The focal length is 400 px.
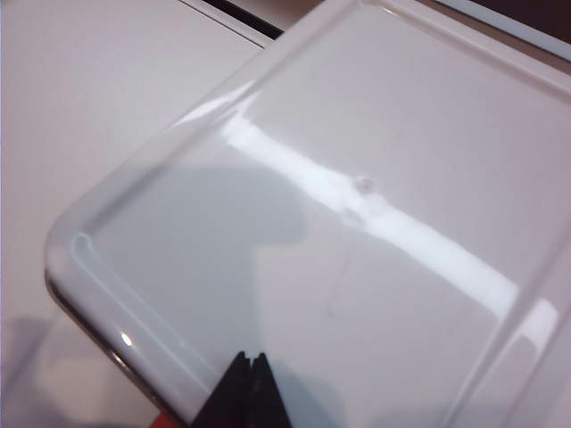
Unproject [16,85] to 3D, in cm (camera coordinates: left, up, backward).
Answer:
(25.1, 11.7, -37.2)

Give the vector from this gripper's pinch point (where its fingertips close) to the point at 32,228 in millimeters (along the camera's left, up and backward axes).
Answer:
(185, 25, -210)

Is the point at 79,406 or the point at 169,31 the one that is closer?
the point at 79,406

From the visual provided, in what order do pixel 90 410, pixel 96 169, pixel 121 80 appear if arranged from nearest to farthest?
pixel 90 410
pixel 96 169
pixel 121 80

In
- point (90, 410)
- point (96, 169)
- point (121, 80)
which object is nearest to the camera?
point (90, 410)

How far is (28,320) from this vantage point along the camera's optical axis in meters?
0.28

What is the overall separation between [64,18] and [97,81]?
102 millimetres

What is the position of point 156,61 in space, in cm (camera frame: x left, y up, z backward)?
(12.6, 14.2, -38.2)

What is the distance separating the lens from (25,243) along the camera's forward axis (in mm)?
301

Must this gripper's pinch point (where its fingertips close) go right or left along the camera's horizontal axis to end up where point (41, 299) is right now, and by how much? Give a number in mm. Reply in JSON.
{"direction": "left", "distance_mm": 163}

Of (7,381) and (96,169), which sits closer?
(7,381)

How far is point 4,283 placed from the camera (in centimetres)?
28.7

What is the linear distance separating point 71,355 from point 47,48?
297 mm

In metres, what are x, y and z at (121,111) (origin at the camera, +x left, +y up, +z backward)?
(0.147, 0.088, -0.355)

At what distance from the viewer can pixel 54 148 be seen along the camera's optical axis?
33.9cm

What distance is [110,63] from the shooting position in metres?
0.38

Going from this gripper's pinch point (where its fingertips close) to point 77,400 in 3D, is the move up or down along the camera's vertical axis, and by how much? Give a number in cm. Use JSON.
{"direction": "down", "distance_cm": 8.0}

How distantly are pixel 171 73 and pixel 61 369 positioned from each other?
258 mm

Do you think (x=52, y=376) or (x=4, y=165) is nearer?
(x=52, y=376)

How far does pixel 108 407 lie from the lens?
0.25 meters

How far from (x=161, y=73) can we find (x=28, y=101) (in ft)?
0.39

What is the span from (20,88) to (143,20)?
0.13 m

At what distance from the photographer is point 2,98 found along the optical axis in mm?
366

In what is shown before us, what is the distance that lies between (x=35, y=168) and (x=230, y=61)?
0.19 metres

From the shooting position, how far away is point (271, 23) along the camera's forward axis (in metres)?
0.40

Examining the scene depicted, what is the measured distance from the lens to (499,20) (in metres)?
0.38

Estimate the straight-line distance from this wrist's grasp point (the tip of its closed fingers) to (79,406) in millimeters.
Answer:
213
